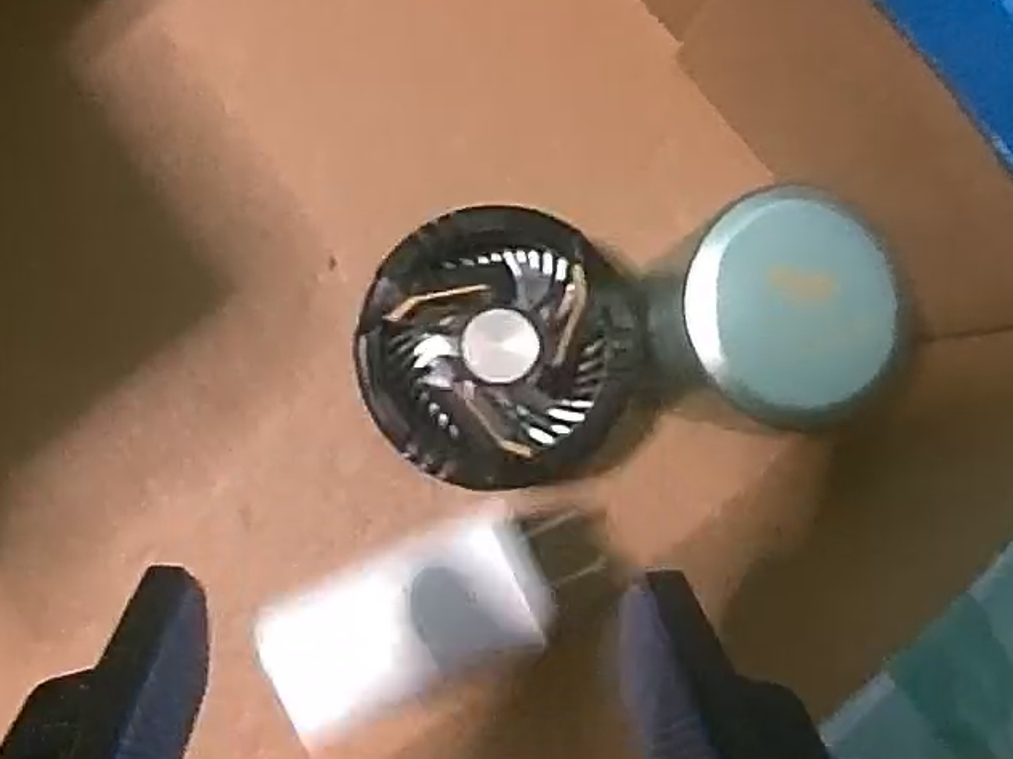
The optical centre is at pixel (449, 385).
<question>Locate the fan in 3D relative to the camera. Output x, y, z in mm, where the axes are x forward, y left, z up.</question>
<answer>(191, -17, -3)</answer>
